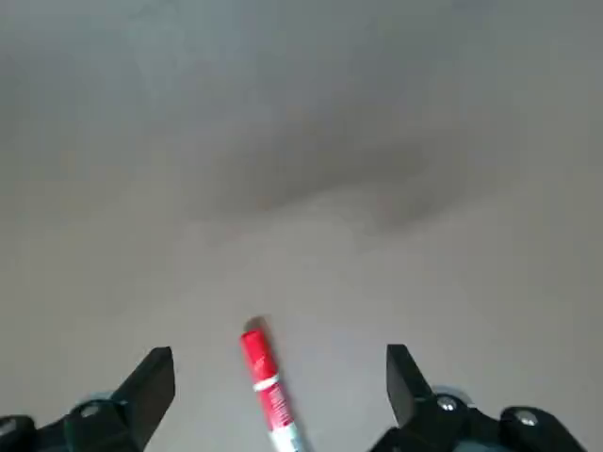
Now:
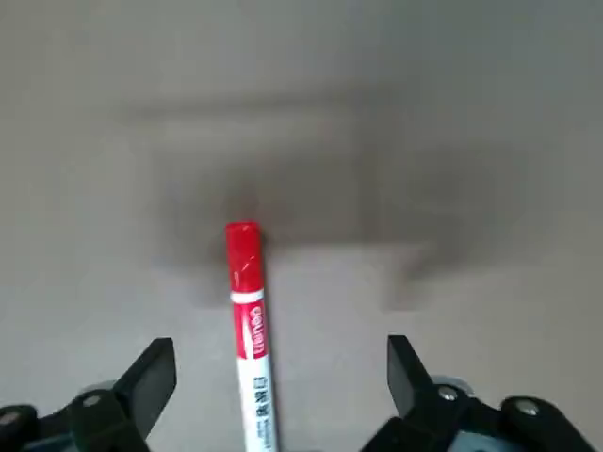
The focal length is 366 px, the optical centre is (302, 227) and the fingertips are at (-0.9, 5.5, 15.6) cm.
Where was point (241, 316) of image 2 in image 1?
[265, 399]
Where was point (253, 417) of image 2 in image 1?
out of view
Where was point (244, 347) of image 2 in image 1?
[272, 423]
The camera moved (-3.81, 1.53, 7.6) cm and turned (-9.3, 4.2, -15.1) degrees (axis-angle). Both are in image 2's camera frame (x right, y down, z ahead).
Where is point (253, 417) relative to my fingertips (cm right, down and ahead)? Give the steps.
In image 1: out of view, so can't triangulate
Estimated depth ~ 17.5 cm
Right of the camera = (x - centre x) * depth / focal length = (253 - 302) * 17.5 / 366 = -2.3 cm
Down from the camera = (y - centre y) * depth / focal length = (417 - 227) * 17.5 / 366 = 9.1 cm
From the fingertips = (right, down, depth) - fingertips = (-2.3, 9.1, 17.5) - (-0.9, 5.5, 15.6) = (-1.4, 3.6, 1.9) cm
Between the fingers? no
